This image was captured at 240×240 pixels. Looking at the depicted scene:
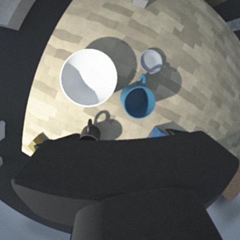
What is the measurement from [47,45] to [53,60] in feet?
0.206

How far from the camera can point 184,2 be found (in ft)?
0.881

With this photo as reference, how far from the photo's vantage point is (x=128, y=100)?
38.8cm

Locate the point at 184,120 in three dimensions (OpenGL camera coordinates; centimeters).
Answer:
(26.3, -1.0, -44.3)

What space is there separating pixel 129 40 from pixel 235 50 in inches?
23.84

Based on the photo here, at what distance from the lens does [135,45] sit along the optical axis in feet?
1.090

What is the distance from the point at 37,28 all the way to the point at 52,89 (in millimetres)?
1103

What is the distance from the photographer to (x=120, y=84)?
372mm

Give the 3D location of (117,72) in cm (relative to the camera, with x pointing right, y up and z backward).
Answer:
(-0.6, 15.0, -35.8)

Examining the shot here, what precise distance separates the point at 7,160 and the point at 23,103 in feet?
3.848

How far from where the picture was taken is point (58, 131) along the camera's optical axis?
40.9 centimetres

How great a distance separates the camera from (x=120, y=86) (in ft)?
1.229

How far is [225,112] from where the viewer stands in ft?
1.516

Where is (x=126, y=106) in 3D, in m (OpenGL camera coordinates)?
(0.022, 0.046, -0.395)

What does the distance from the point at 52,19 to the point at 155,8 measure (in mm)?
1107

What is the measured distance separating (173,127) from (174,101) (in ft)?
0.345

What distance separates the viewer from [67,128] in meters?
0.407

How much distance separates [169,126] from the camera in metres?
0.442
